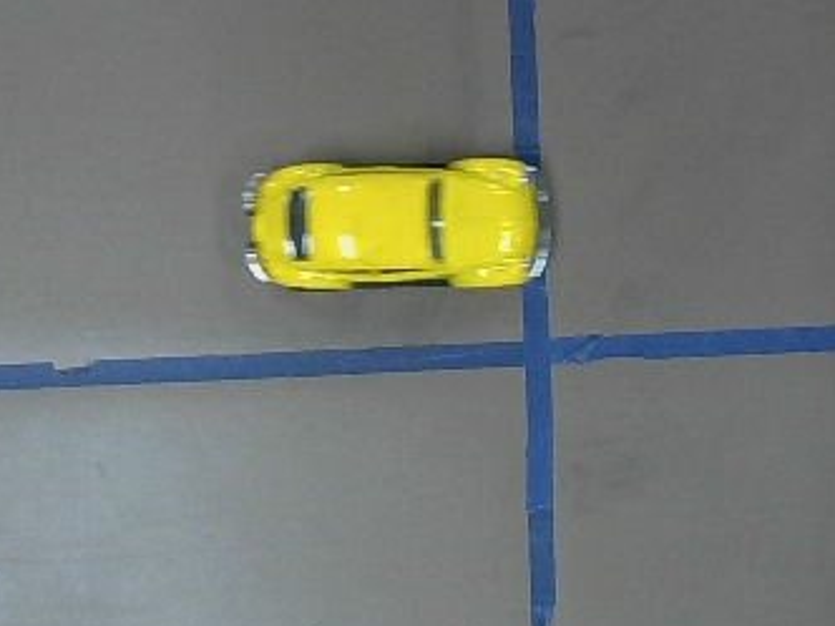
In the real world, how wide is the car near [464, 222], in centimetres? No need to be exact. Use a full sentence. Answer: The breadth of the car near [464, 222] is about 4cm.
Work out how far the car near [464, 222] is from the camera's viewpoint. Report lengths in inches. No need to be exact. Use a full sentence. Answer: Measured from the camera, the car near [464, 222] is 17in away.
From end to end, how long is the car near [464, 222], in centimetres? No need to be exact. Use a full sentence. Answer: Physically, the car near [464, 222] is about 11cm in length.
